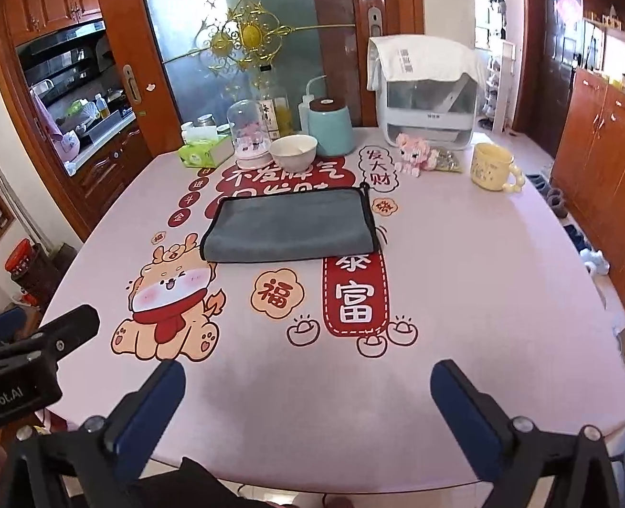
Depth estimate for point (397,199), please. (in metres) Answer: approximately 0.558 metres
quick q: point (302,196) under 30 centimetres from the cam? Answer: no
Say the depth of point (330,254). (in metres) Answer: approximately 0.463 metres
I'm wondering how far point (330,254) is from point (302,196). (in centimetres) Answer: approximately 17.4 centimetres
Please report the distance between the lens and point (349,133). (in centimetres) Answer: approximately 67.5 centimetres
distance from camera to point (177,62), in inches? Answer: approximately 28.1 inches
